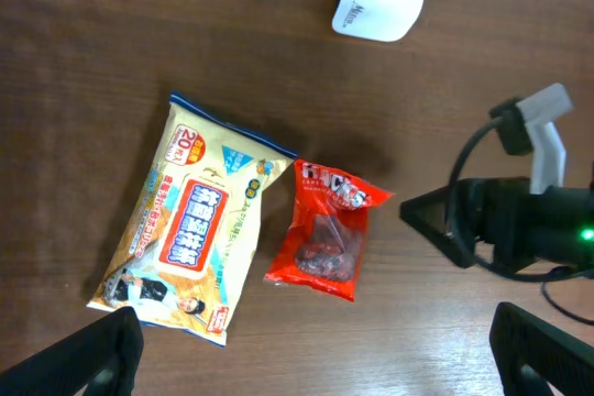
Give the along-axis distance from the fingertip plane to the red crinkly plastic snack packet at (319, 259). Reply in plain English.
The along-axis distance from the fingertips to the red crinkly plastic snack packet at (319, 259) works out to 22.7 centimetres.
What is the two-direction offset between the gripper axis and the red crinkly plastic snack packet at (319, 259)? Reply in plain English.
In the gripper's frame, pointing the fingers straight at the red crinkly plastic snack packet at (319, 259) calls for a shift of 0.1 centimetres to the right and 14.1 centimetres down.
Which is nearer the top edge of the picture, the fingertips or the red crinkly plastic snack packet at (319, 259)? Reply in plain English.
The red crinkly plastic snack packet at (319, 259) is closer to the top edge than the fingertips.
